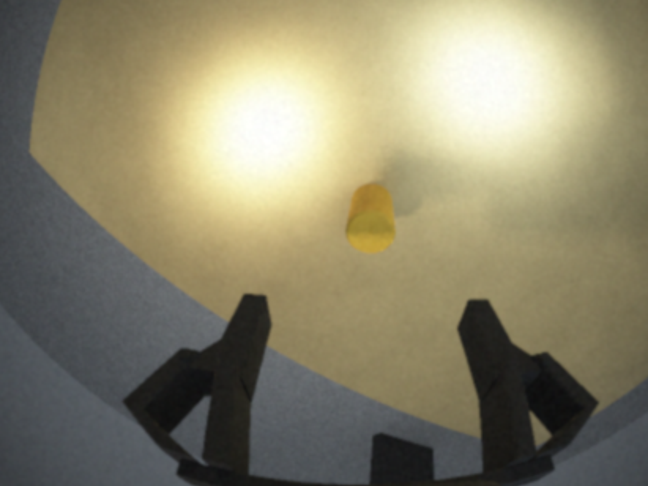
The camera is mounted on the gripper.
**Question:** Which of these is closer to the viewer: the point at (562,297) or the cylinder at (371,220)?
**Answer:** cylinder at (371,220)

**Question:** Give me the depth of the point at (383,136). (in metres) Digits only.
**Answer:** 0.182

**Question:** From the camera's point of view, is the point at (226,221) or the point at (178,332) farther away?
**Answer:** point at (178,332)

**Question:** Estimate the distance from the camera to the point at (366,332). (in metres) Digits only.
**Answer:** 0.279

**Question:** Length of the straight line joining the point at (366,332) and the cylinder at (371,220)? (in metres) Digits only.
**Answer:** 0.149

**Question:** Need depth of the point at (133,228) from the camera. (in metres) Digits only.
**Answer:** 0.259

